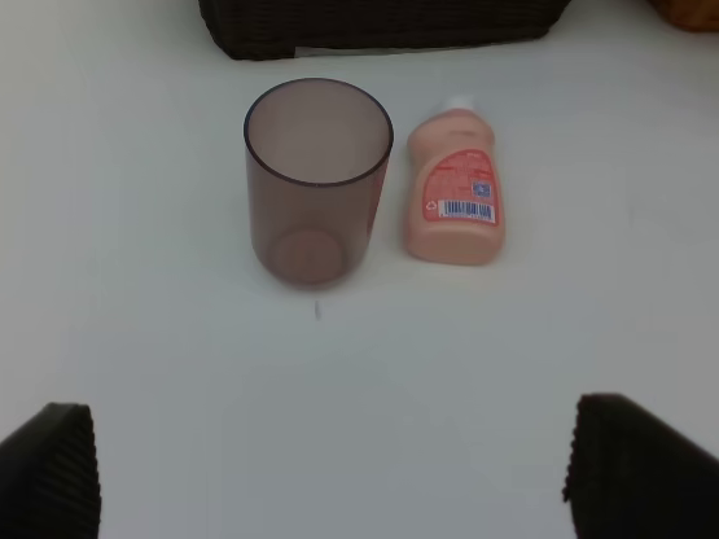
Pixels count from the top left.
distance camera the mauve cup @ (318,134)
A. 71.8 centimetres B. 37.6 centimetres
B.
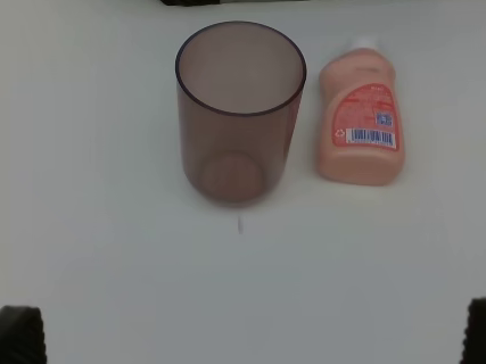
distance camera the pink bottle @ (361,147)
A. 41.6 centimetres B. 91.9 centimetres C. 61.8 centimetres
A.
